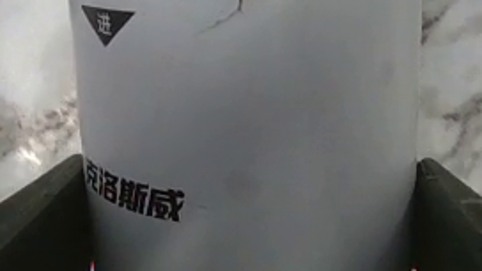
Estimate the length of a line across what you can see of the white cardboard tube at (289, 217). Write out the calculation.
True size ≈ 5.5 cm
Endpoints: (94, 217), (404, 217)
Size in pixels = 404 − 94 = 310 px
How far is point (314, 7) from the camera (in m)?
0.101
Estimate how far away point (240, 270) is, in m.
0.110
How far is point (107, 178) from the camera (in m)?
0.117
